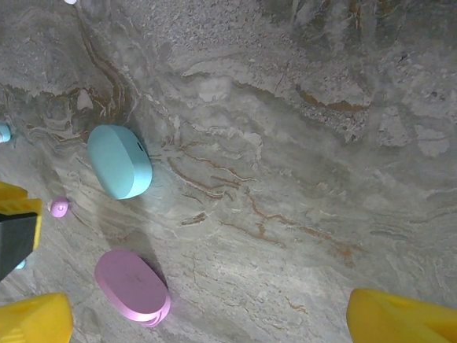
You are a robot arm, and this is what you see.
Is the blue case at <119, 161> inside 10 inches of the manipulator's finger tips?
yes

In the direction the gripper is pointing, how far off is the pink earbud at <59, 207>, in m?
Roughly 0.192 meters.

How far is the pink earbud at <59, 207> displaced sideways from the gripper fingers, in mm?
Something like 143 millimeters to the left.

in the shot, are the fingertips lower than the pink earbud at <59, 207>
Yes.

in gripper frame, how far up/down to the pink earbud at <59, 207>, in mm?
Go 70 millimeters down.

